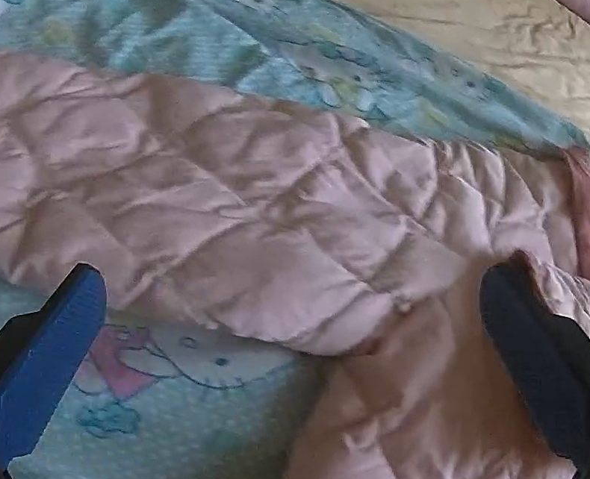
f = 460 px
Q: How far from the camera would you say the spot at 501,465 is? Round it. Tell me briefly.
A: 0.23 m from the camera.
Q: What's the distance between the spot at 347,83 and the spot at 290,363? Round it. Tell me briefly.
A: 0.25 m
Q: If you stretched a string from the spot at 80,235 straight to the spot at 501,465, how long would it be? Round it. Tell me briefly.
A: Close to 0.27 m.
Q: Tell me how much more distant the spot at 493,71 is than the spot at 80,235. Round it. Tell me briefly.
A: My estimate is 0.31 m.
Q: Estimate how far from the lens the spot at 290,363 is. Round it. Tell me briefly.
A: I'd estimate 0.26 m.
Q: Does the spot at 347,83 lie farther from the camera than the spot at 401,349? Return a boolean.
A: true
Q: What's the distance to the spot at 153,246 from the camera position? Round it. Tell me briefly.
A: Maybe 0.22 m.
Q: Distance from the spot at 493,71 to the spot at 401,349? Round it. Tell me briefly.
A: About 0.44 m, straight-line.
